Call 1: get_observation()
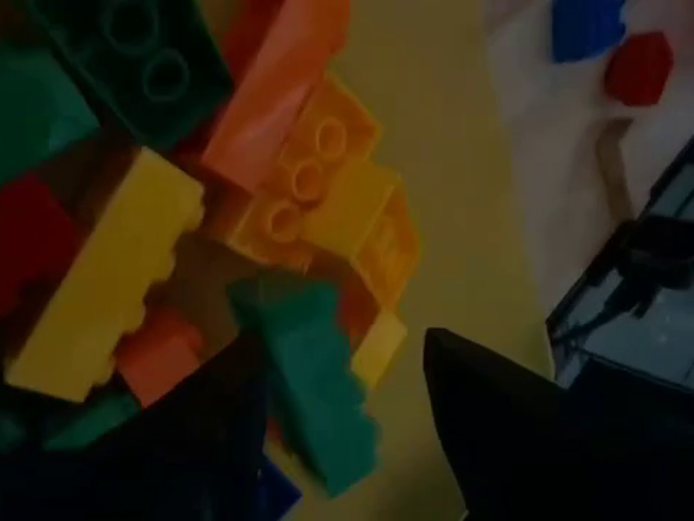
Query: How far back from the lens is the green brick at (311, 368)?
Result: 122 mm
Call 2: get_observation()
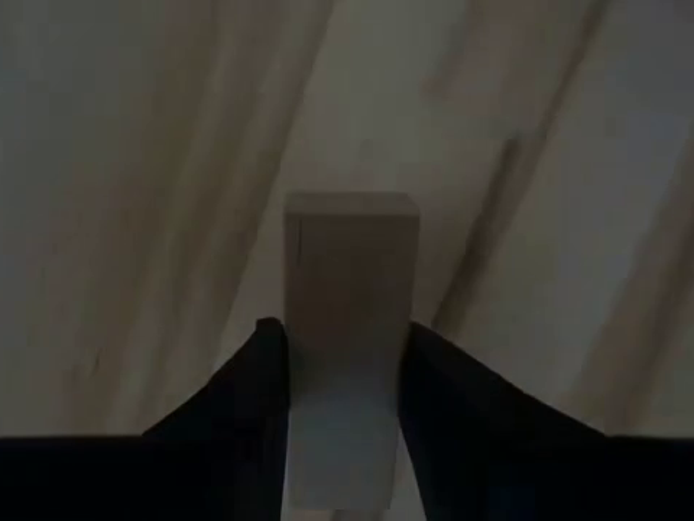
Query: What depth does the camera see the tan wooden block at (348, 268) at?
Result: 86 mm
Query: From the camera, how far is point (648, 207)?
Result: 150 mm
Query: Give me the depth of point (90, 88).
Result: 117 mm
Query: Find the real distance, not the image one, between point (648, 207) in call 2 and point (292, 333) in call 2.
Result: 122 mm
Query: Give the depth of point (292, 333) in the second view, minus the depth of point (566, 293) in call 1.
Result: -261 mm
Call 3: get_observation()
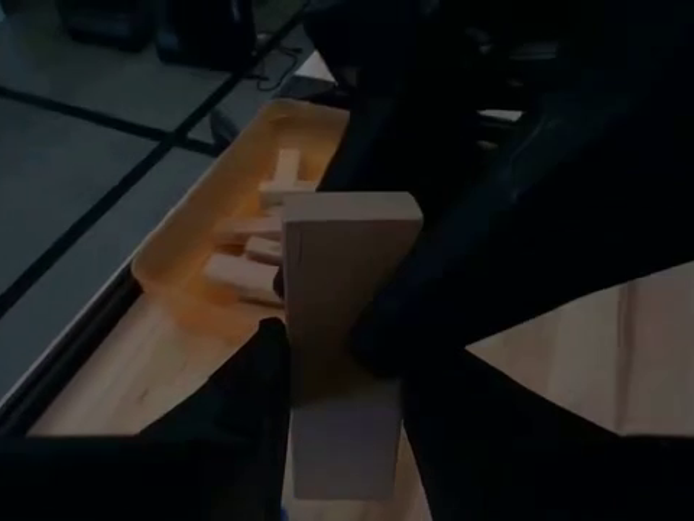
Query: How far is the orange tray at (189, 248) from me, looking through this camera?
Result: 392 mm
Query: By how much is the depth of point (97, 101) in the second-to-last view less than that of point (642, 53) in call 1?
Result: 180 mm
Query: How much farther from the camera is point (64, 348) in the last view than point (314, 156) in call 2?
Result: 237 mm
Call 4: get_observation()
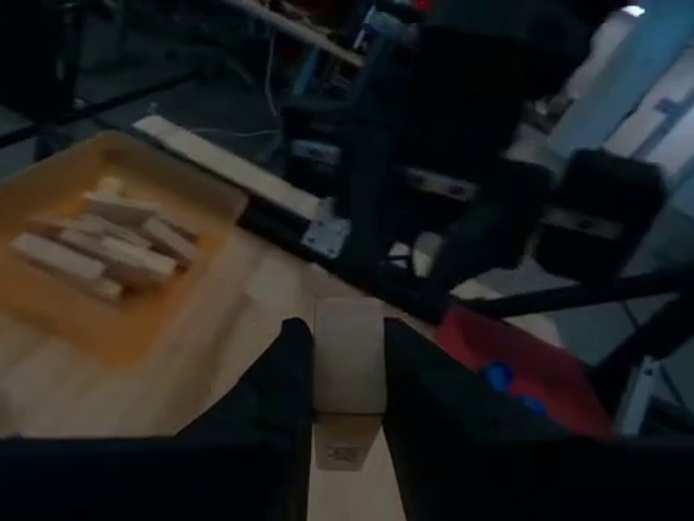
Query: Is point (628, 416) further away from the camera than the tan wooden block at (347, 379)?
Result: yep
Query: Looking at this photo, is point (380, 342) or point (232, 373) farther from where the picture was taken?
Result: point (232, 373)
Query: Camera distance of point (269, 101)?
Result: 3583 mm
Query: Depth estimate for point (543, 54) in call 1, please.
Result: 261 mm
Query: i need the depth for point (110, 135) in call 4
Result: 526 mm
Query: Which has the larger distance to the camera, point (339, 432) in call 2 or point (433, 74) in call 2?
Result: point (433, 74) in call 2
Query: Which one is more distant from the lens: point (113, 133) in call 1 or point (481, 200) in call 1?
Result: point (481, 200) in call 1
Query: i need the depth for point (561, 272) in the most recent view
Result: 247 mm
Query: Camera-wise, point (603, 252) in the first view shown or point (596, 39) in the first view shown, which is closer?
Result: point (596, 39) in the first view shown
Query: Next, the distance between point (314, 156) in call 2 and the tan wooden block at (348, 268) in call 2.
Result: 55 mm
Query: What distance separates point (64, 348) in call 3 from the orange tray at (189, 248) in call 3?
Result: 131 mm
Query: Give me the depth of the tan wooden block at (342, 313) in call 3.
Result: 92 mm
